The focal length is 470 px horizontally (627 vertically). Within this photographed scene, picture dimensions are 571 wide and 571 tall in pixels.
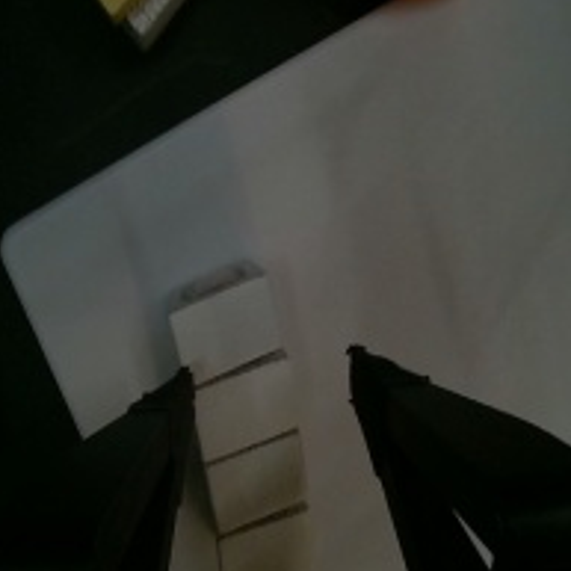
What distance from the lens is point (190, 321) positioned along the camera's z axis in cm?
14.2

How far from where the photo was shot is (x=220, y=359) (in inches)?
5.71

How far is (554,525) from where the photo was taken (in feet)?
0.239

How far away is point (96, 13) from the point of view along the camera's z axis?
0.149 meters

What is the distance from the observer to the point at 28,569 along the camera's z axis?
67 mm
